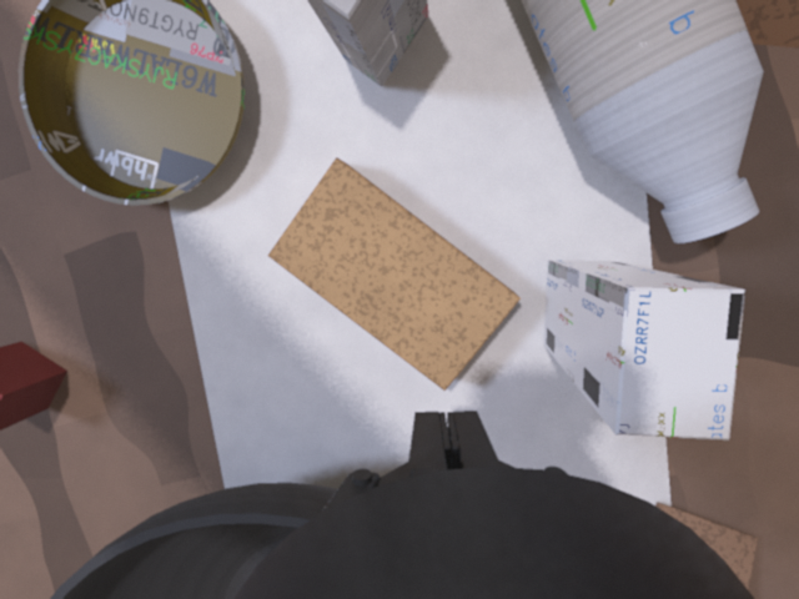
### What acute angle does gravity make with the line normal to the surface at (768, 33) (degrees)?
59

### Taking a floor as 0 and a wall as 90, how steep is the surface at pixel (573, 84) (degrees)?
75

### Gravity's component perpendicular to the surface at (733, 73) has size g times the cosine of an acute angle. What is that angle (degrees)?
20

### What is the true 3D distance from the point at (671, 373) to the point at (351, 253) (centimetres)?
13.4

